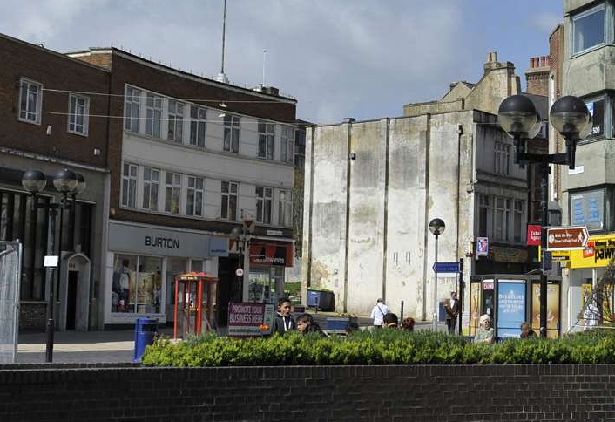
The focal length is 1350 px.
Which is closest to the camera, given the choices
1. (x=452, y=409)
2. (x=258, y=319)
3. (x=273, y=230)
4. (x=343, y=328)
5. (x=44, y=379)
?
(x=44, y=379)

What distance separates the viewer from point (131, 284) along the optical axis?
57098 mm

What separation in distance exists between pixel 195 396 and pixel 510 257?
66.9 meters

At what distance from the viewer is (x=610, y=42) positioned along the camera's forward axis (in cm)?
4385

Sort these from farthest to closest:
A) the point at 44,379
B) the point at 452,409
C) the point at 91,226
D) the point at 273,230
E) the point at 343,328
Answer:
1. the point at 273,230
2. the point at 91,226
3. the point at 343,328
4. the point at 452,409
5. the point at 44,379

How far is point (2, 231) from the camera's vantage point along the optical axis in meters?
50.4

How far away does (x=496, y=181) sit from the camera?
7932 centimetres

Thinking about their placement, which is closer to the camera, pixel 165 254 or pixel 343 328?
pixel 343 328

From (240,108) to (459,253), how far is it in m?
18.7

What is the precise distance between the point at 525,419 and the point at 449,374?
111 cm

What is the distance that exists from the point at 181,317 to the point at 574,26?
18.6m

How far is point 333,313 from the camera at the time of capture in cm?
7937

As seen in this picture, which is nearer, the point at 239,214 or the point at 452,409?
the point at 452,409

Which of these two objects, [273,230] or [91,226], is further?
[273,230]

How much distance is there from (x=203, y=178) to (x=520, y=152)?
45.0 metres

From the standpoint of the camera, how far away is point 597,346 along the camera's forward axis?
1625cm

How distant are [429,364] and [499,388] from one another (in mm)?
875

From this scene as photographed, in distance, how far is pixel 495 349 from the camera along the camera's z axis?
51.5 ft

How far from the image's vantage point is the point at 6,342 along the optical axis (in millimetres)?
20372

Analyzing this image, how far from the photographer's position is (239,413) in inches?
557

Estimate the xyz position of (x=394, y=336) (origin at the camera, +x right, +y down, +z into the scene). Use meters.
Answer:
(1.00, 1.43, 15.59)

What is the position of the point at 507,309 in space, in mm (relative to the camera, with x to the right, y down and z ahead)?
(4765, 2337, 32226)

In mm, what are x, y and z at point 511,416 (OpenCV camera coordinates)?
(2338, 2343, 15530)
